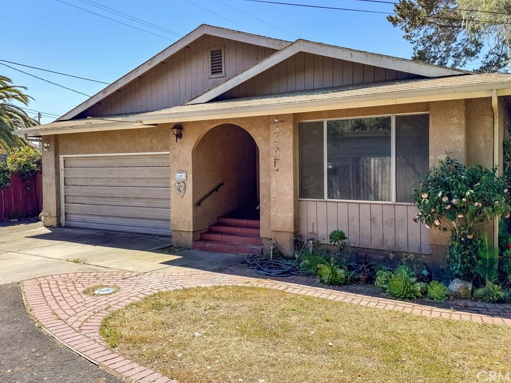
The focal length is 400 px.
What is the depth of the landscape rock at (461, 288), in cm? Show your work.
Endpoints: (447, 288), (472, 288)
Real span ≈ 33.3 cm
Span in the image = 472 - 447 = 25 px
Depth = focal length * real span / span in the image = 400 * 33.3 / 25 = 532.8 cm
